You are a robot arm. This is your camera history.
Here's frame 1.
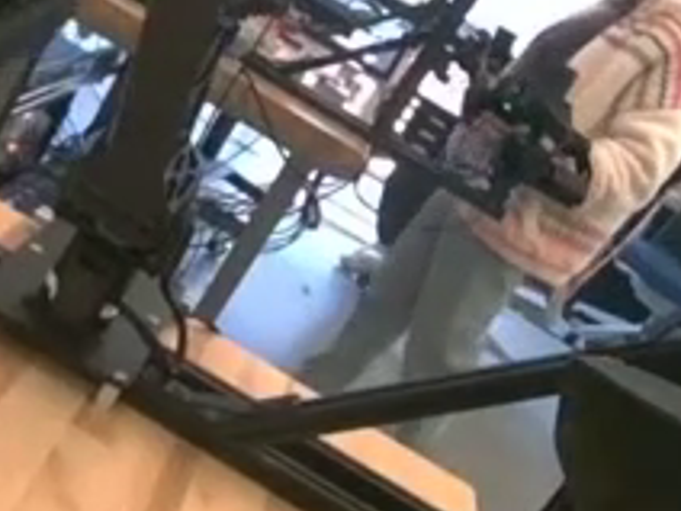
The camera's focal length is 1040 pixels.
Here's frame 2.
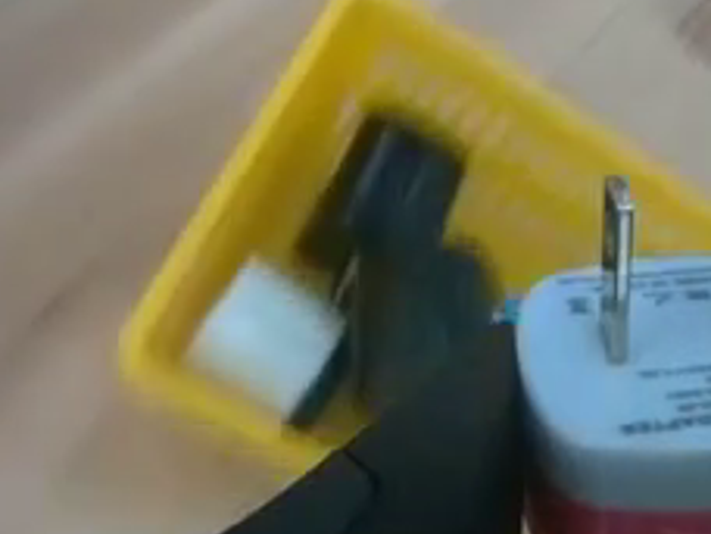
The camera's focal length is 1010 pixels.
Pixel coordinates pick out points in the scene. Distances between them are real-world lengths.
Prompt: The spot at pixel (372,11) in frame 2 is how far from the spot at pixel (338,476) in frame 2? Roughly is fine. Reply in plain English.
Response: Straight line: 8 inches.

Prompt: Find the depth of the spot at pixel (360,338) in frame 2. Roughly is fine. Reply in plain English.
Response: Close to 10 inches.

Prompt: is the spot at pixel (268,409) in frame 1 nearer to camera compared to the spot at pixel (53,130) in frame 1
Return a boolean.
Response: true

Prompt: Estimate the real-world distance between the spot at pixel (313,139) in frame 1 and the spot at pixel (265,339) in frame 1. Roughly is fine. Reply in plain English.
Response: Roughly 48 inches.

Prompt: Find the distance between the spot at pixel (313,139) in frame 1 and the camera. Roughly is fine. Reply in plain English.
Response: 78 inches from the camera.

